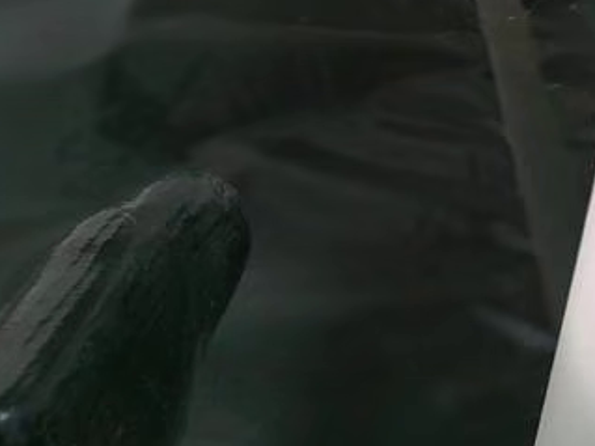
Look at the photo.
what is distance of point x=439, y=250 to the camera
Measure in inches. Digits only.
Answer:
6.8
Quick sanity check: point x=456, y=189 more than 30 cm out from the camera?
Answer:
No
